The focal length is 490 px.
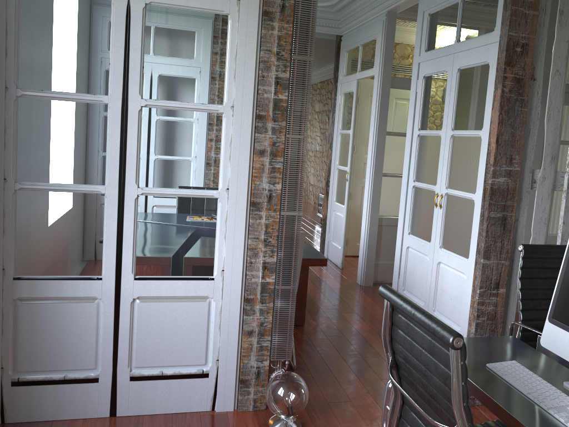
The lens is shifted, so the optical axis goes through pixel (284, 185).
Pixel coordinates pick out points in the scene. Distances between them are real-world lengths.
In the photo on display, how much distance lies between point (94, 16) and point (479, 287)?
8.09 feet

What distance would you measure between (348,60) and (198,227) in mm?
3941

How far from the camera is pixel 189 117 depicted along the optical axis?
96.4 inches

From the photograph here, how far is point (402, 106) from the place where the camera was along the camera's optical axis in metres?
5.12

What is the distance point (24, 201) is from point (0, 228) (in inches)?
6.2

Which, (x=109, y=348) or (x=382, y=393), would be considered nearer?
(x=109, y=348)

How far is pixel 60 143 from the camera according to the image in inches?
91.5

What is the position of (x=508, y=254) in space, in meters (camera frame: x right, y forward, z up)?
(1.28, 2.81, -0.39)

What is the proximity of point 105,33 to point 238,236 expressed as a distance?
3.85ft

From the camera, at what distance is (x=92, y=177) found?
7.79ft

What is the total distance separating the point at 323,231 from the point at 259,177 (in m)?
4.07

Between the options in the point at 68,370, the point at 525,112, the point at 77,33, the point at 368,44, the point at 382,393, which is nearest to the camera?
the point at 77,33

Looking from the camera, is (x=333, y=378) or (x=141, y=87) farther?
(x=333, y=378)

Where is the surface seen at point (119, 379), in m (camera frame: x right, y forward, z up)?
(-0.84, 2.50, -0.98)

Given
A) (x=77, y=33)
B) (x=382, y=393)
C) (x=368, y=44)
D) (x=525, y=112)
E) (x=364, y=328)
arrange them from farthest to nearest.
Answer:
(x=368, y=44), (x=364, y=328), (x=382, y=393), (x=525, y=112), (x=77, y=33)

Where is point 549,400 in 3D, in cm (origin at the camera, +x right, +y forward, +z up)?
(80, 148, -65)

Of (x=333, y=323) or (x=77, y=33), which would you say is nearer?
(x=77, y=33)

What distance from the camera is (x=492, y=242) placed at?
9.10ft

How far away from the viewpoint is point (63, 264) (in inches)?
94.0

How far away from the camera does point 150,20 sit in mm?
2355

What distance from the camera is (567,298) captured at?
1684 mm

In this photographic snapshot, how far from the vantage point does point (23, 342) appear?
2383mm

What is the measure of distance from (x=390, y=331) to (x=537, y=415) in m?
0.46
